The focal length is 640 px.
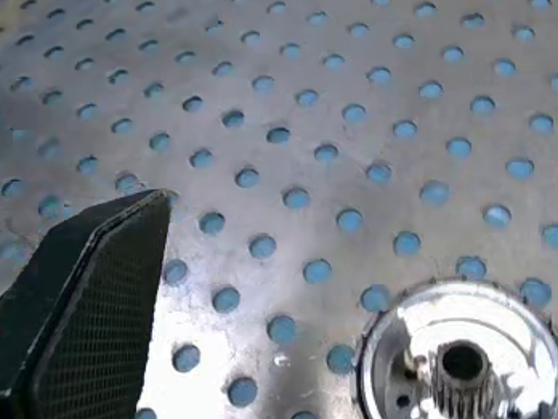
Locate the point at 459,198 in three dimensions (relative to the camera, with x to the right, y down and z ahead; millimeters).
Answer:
(44, -3, 151)

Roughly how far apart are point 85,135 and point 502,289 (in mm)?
123

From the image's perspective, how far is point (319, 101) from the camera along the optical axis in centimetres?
17.6

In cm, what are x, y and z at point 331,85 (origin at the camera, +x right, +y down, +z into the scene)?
(1.5, -3.6, 17.8)

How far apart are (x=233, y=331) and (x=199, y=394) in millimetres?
15

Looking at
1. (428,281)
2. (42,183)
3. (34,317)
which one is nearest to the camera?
(34,317)

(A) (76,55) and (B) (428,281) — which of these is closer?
(B) (428,281)

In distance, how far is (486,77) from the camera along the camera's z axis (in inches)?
6.64

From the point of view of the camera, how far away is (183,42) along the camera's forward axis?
0.661 ft

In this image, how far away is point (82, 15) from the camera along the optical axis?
0.220m

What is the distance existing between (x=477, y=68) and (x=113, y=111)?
107 mm

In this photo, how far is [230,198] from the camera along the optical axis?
0.165 m

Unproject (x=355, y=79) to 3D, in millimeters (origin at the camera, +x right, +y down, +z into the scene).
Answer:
(22, -37, 178)

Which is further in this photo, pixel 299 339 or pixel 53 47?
pixel 53 47

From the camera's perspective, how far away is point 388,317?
0.441 ft

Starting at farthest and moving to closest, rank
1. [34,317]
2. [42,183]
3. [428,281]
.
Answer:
1. [42,183]
2. [428,281]
3. [34,317]

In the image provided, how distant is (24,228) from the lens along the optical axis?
0.564ft

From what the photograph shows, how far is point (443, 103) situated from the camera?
16.7 centimetres

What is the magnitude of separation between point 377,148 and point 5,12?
15.1 centimetres

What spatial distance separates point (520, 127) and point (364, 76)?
4.6 cm

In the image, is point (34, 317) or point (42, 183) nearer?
point (34, 317)

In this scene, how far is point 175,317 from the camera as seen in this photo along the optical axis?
0.150m
